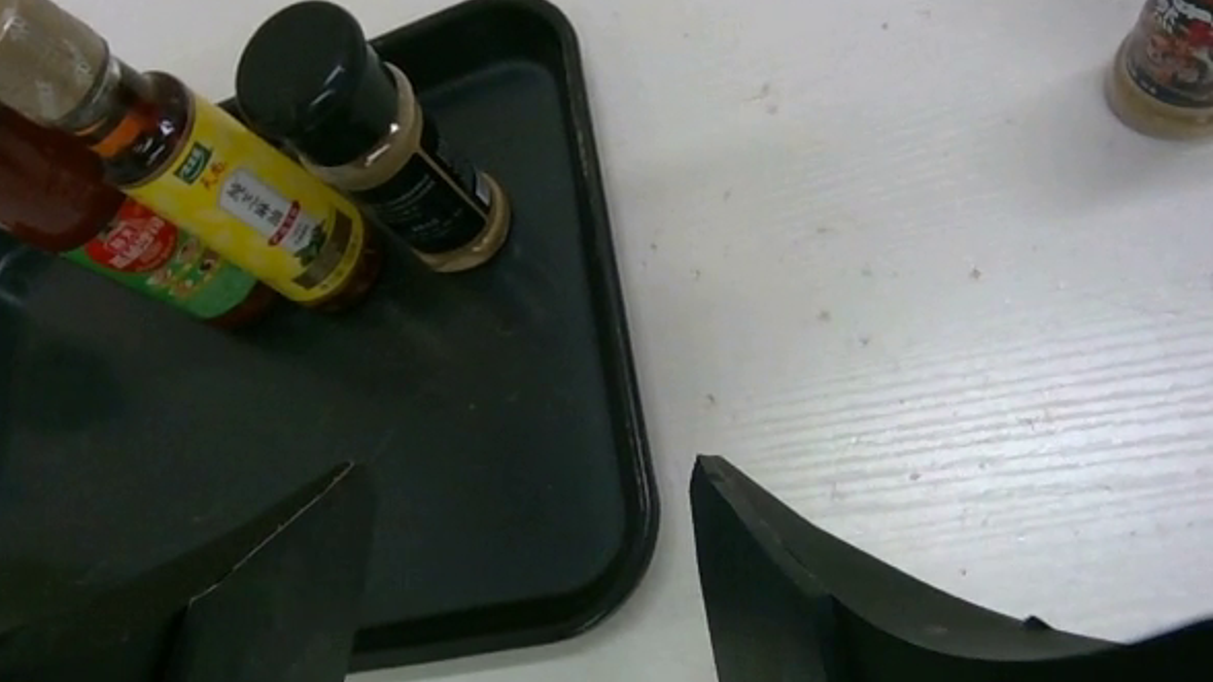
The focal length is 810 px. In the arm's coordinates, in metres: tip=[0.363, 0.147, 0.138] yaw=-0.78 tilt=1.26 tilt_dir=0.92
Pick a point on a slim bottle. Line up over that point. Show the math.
Slim bottle: at (176, 151)
Going straight down, the gripper lands at: (683, 558)
Gap right in the image ≈ -0.115 m
Gap up in the image ≈ 0.109 m
Image right, in the arm's axes = (cos(yaw), sin(yaw)) = (cos(-0.78), sin(-0.78)) = (0.711, -0.703)
Image up, in the arm's axes = (-sin(yaw), cos(yaw)) = (0.703, 0.711)
Move = gap right * image right + gap up * image up = -0.115 * (0.711, -0.703) + 0.109 * (0.703, 0.711) = (-0.005, 0.158) m
New position = tip + move = (0.363, 0.147) + (-0.005, 0.158) = (0.358, 0.305) m
Distance to move = sqrt((-0.005)^2 + 0.158^2) = 0.158 m
Lined up to begin with (within 0.02 m)? 0.158 >= 0.02, so no
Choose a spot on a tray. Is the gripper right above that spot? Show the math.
Tray: at (89, 433)
Going straight down, the gripper lands at: (683, 558)
Gap right in the image ≈ -0.257 m
Gap up in the image ≈ 0.068 m
Image right, in the arm's axes = (cos(yaw), sin(yaw)) = (cos(-0.78), sin(-0.78)) = (0.711, -0.703)
Image up, in the arm's axes = (-sin(yaw), cos(yaw)) = (0.703, 0.711)
Move = gap right * image right + gap up * image up = -0.257 * (0.711, -0.703) + 0.068 * (0.703, 0.711) = (-0.135, 0.229) m
New position = tip + move = (0.363, 0.147) + (-0.135, 0.229) = (0.228, 0.376) m
Distance to move = sqrt((-0.135)^2 + 0.229^2) = 0.266 m
Lined up (within 0.02 m)? 0.266 >= 0.02, so no
